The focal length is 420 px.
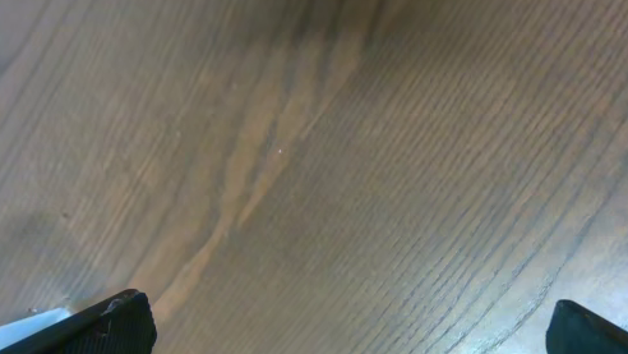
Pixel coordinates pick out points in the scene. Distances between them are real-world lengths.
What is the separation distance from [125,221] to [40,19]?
0.177m

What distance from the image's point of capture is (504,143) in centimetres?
21.8

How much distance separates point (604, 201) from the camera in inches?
7.94

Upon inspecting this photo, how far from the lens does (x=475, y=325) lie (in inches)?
9.11

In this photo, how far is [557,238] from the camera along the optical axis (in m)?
0.211

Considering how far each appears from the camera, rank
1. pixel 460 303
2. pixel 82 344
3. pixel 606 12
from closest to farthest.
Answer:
pixel 82 344 < pixel 606 12 < pixel 460 303

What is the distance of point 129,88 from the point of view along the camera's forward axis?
0.316 meters

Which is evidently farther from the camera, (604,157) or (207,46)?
(207,46)

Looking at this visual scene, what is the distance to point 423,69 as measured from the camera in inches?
9.16

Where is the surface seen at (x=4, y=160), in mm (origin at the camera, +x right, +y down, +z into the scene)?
(-265, -14, 374)

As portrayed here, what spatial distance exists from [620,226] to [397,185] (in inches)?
4.64

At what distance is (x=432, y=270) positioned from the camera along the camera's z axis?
0.239 meters

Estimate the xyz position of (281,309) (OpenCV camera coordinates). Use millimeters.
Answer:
(-21, 89, 280)

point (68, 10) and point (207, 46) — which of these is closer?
point (207, 46)

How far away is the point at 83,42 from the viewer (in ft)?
1.082

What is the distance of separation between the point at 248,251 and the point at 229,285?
1.20 inches

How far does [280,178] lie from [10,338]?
23.5cm

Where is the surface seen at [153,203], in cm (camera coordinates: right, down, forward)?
(-11.7, 2.0, 31.5)

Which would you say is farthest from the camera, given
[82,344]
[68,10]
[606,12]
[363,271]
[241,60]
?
[68,10]

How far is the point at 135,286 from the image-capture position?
0.328 metres

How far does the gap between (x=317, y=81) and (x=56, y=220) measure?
0.253m

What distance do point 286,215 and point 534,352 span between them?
0.545 ft

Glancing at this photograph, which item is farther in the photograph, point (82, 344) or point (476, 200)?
point (476, 200)
